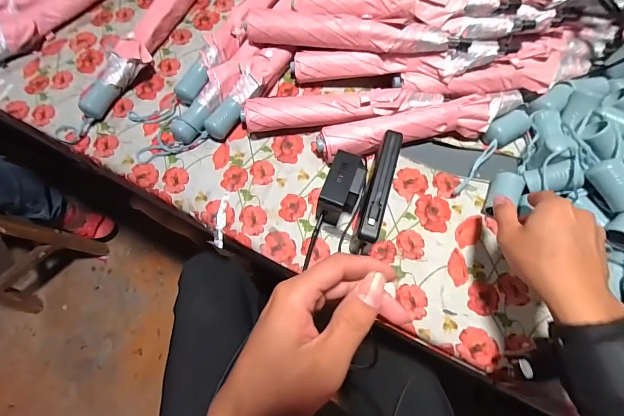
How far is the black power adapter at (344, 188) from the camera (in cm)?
45.0
